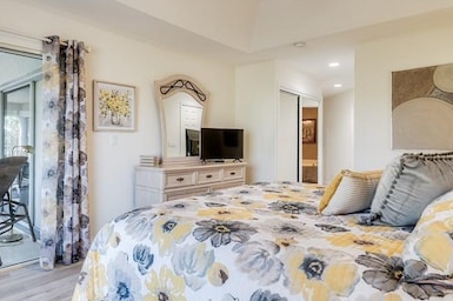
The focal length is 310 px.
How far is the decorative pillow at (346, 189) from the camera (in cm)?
160.3
